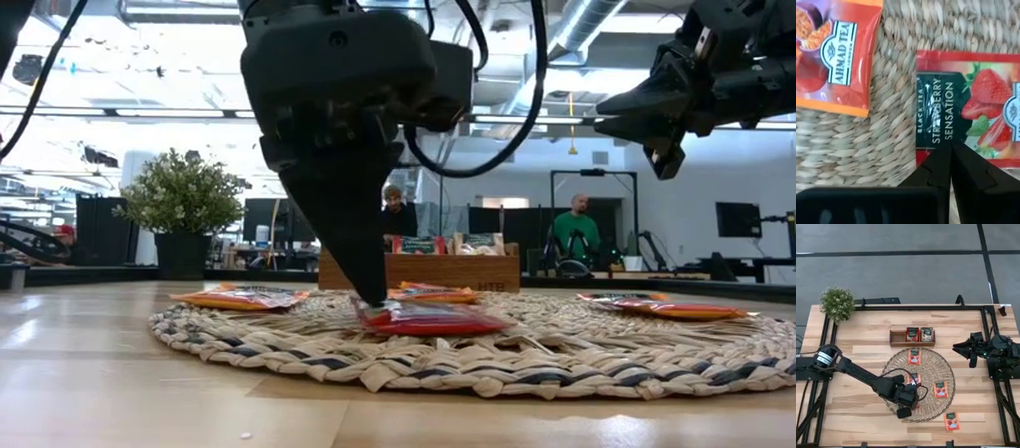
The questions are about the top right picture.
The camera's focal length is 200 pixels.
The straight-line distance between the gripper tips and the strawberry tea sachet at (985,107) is 3 centimeters.
